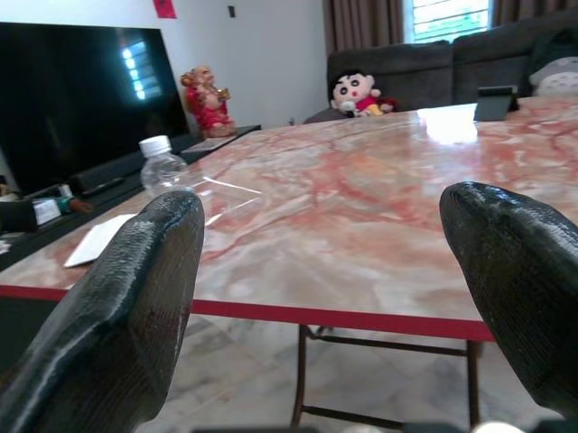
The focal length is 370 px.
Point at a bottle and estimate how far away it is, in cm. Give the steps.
Position in the image: (163, 173)
Endpoints: (142, 169), (181, 159)
Apparent size = √((181 − 142)² + (169 − 159)²) = 40 px
True size ≈ 4.6 cm
Distance from the camera = focal length × true size ÷ apparent size = 370 × 4.6 ÷ 40 = 42.5 cm
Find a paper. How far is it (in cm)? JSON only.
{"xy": [93, 244], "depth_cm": 50.3}
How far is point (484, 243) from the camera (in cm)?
7.9
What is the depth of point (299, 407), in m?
0.86
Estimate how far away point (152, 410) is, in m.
0.07
